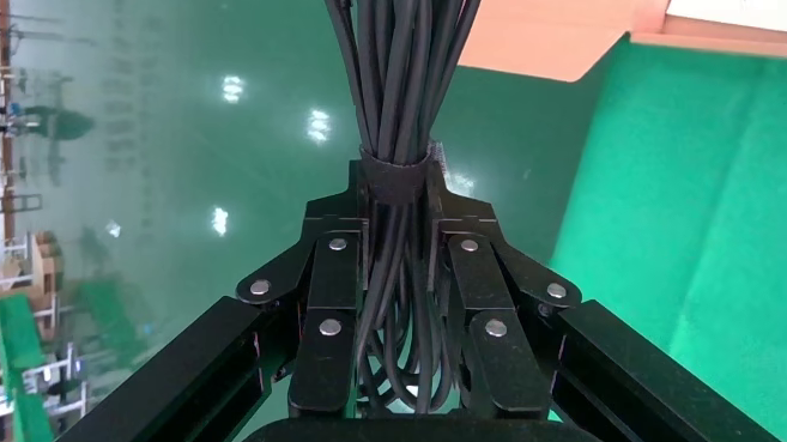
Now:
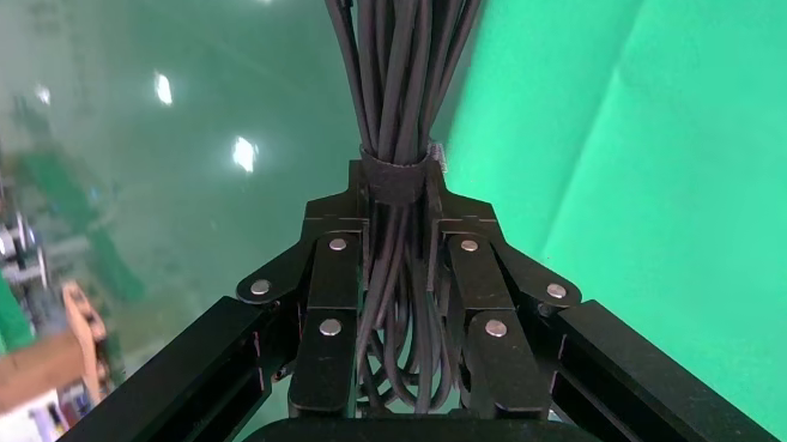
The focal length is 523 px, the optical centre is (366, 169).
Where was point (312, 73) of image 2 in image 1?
hidden
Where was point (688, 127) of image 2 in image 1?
[756, 375]
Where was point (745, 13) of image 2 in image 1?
out of view
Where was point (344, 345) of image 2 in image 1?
on the gripper
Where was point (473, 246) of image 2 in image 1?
on the gripper
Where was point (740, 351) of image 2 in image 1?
out of view
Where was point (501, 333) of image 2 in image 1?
on the gripper
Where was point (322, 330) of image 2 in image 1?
on the gripper
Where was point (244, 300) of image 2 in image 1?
on the gripper
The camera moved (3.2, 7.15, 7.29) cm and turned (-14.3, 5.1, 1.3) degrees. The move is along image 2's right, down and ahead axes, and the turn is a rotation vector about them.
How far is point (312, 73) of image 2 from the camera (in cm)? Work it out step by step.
Same point in image 1: hidden, so can't triangulate
Estimated depth ≈ 58.3 cm
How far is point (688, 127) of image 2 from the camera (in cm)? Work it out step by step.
Same point in image 1: (756, 375)
Lens distortion: small
Corrected for the turn = (756, 375) rotated by (14.3, -5.1, -1.3) degrees = (671, 221)
Parallax in y = 221 − 127 = 94 px
Pixels from centre = 221 − 169 = 52 px
Depth = (focal length × move down − pixels from centre × move ahead) ÷ parallax = (523 × 7.15 − 52 × 7.29) ÷ 94 = (3739.45 − 379.08) ÷ 94 = 3360.37 ÷ 94 = 35.7 cm
